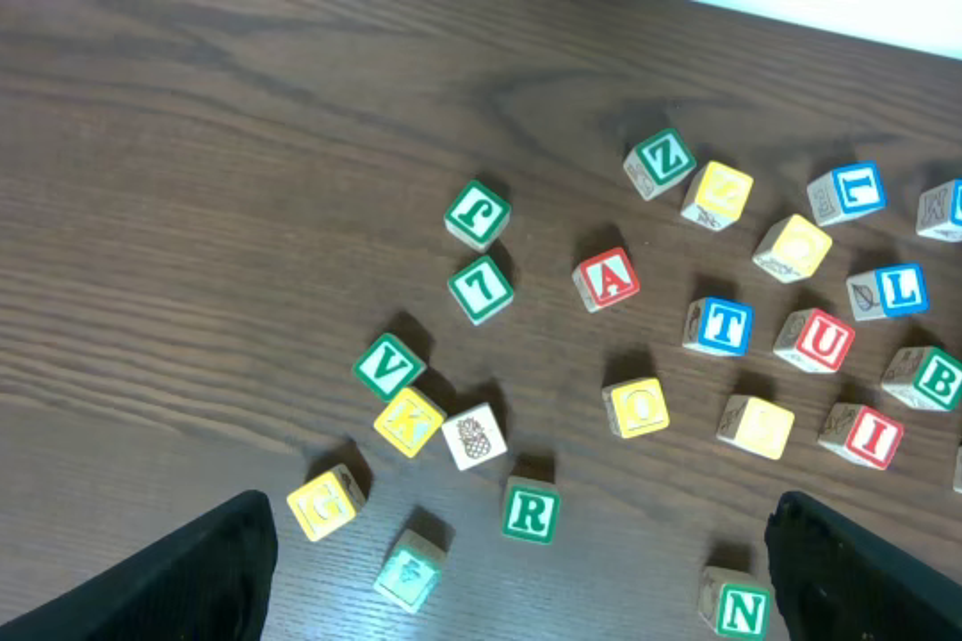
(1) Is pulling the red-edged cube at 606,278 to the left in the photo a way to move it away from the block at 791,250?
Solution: yes
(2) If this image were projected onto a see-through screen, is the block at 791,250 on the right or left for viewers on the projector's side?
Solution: right
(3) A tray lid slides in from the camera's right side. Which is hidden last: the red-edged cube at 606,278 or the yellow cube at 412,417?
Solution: the yellow cube
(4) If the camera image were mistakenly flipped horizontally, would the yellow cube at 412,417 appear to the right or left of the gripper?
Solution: right
